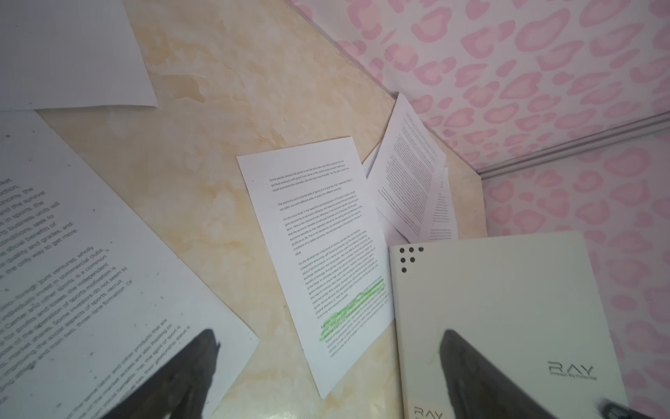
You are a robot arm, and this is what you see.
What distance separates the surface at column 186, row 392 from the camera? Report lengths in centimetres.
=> Approx. 7.6 cm
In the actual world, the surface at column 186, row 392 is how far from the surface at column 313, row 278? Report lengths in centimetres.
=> Approx. 23.8 cm
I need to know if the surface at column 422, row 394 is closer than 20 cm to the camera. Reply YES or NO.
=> NO
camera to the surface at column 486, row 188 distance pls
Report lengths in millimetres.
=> Approx. 816 mm
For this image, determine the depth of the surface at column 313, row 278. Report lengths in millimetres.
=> Approx. 310 mm
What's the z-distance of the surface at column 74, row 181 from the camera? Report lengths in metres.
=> Approx. 0.190 m
